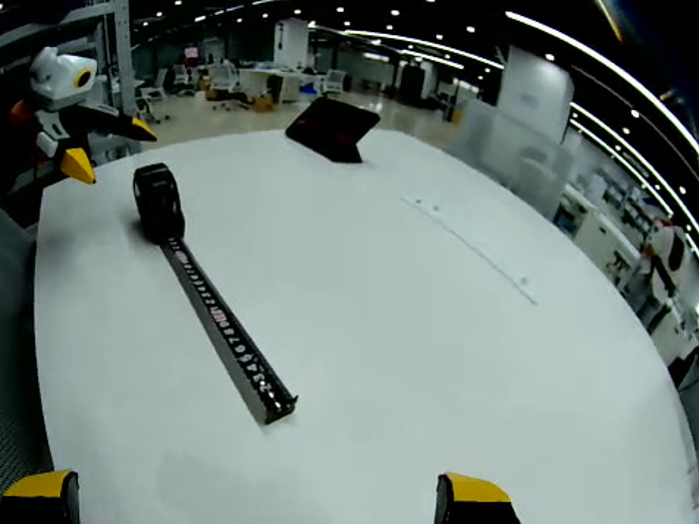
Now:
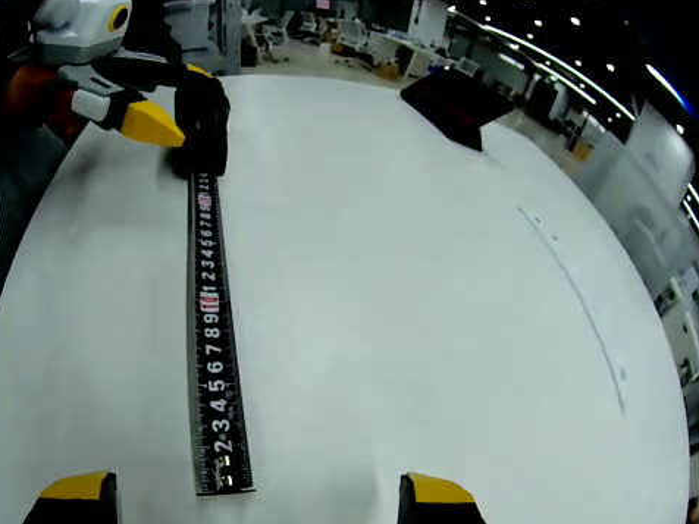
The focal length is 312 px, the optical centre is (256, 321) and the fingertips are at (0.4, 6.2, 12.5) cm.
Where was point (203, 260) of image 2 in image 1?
[202, 293]
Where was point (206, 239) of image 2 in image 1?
[196, 281]
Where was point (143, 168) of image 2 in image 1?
[113, 230]
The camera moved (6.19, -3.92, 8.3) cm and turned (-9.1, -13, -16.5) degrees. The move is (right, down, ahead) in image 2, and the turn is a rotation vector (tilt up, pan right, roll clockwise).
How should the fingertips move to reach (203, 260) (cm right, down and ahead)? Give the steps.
Same point in image 1: (202, 293)
Lens distortion: small
Without the rotation = (202, 293) rotated by (9.1, 13, 16.5) degrees = (290, 239)
Parallax in x = 290 - 203 = 87 px
Pixels from centre = 290 - 256 = 34 px
Depth = (focal length · move right - pixels from centre · move ahead) / parallax = (312 · 6.19 - 34 · 8.3) / 87 = (1931.28 - 282.2) / 87 = 1649.08 / 87 = 19.0 cm
Right of the camera = (x - centre x) · depth / focal length = (203 - 256) · 19.0 / 312 = -3.2 cm
Down from the camera = (y - centre y) · depth / focal length = (260 - 321) · 19.0 / 312 = -3.7 cm
From the fingertips = (right, down, depth) - fingertips = (-3.2, -3.7, 19.0) - (0.4, 6.2, 12.5) = (-3.6, -9.9, 6.5) cm
Is that point where the fingertips would close? no
